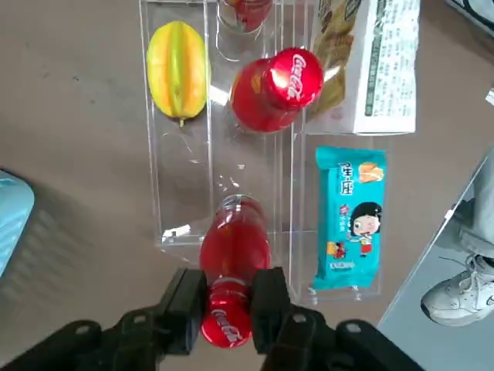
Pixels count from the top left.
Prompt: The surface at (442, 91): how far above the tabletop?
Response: It's 0.0 centimeters up.

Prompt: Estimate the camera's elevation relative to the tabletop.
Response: It's 40.5 centimeters up.

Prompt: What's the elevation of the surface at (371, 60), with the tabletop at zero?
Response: Its height is 25.0 centimeters.

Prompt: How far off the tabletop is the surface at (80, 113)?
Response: It's 0.0 centimeters up.

